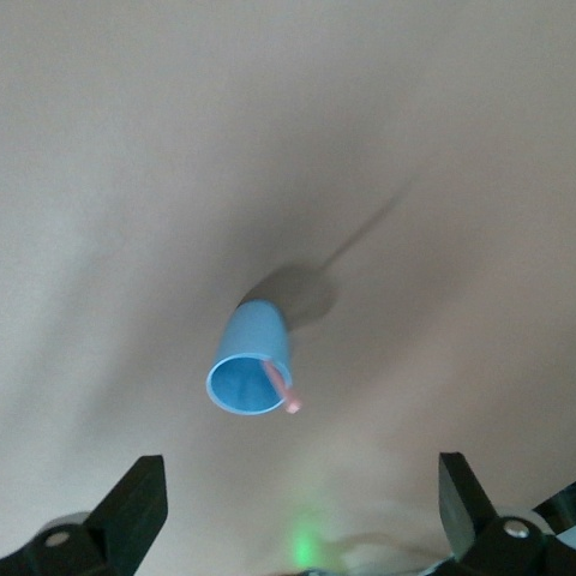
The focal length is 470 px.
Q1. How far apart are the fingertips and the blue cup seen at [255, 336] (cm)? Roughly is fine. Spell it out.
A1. twenty-eight centimetres

